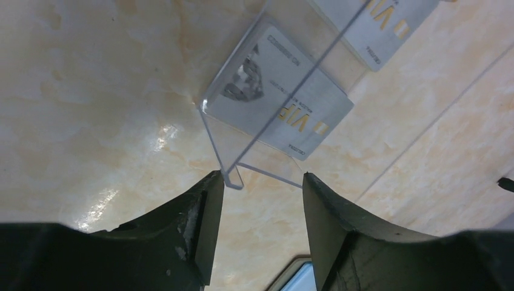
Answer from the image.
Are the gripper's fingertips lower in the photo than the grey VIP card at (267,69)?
Yes.
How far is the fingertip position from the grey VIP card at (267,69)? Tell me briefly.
The separation between the fingertips and the grey VIP card at (267,69) measures 6.1cm.
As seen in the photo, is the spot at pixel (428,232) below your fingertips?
Yes.
